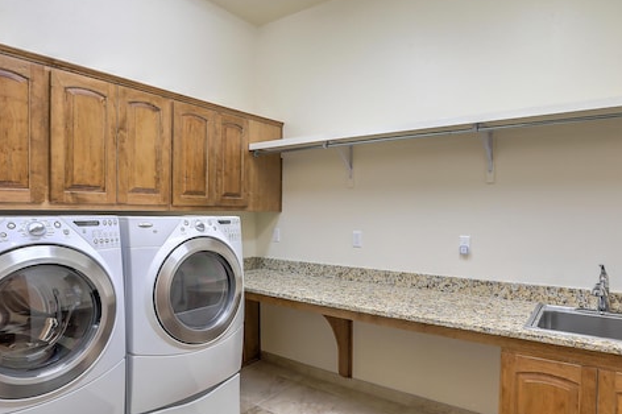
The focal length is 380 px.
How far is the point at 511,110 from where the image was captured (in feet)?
6.68

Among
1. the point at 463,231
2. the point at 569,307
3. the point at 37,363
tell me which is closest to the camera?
the point at 37,363

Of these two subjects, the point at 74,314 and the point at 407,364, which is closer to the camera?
the point at 74,314

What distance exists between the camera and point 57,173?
1968 mm

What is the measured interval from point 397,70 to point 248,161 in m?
1.27

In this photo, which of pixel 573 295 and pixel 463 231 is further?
pixel 463 231

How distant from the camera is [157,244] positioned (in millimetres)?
1890

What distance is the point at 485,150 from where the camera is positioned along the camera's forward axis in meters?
2.22

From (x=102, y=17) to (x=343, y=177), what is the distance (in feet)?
6.07

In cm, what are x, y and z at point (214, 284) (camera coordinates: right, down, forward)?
(-55, 44, 220)

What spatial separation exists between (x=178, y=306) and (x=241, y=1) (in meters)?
2.36

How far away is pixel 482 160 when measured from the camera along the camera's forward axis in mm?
2262

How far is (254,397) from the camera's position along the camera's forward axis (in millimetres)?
2675

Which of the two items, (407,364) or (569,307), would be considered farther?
(407,364)

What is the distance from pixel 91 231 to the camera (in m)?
1.68

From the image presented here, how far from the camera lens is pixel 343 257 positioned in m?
2.85

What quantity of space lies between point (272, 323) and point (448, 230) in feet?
5.71

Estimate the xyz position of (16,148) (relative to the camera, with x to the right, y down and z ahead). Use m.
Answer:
(-1.35, -0.27, 1.84)

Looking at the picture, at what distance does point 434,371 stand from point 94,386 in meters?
1.91

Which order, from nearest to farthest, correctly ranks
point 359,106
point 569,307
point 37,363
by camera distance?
1. point 37,363
2. point 569,307
3. point 359,106

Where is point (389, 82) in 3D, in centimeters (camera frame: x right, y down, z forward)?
(56, -87, 266)

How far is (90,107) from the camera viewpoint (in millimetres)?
2098

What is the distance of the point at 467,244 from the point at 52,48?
267 cm
